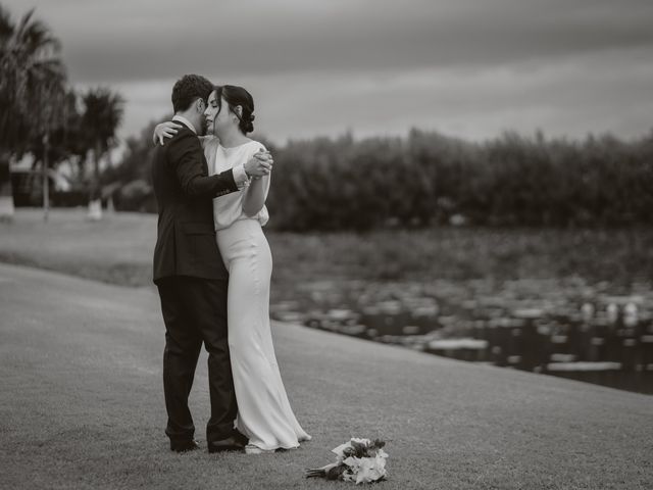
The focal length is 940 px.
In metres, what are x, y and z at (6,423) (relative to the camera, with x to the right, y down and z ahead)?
(-2.88, 1.60, 8.49)

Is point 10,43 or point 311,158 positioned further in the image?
point 311,158

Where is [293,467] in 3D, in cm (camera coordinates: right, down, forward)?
(-25, 169, 718)

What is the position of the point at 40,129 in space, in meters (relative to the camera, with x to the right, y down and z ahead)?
(-9.93, -4.02, 32.75)

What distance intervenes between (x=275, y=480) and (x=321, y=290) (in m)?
40.3

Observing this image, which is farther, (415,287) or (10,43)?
(415,287)

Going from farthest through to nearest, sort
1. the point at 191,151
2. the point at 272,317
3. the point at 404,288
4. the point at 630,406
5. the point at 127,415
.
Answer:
the point at 404,288, the point at 272,317, the point at 630,406, the point at 127,415, the point at 191,151

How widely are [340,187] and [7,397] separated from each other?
5227 centimetres

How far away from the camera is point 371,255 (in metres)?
57.0

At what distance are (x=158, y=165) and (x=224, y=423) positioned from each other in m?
2.08

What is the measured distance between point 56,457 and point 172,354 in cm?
124

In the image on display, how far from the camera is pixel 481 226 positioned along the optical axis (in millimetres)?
58906

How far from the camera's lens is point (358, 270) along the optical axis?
5544 cm

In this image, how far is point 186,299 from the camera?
7312mm

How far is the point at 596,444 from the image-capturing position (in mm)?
9000

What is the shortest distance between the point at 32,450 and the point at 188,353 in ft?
5.03

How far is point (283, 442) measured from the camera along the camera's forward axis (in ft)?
24.8

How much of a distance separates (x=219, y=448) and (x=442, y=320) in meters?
28.9

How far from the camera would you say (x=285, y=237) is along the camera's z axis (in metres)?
60.0

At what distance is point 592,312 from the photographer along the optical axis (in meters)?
38.9

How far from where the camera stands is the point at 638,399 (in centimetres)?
1354

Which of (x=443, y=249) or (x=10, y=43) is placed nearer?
(x=10, y=43)

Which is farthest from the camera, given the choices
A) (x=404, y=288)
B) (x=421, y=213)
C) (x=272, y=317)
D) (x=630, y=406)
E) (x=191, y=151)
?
(x=421, y=213)
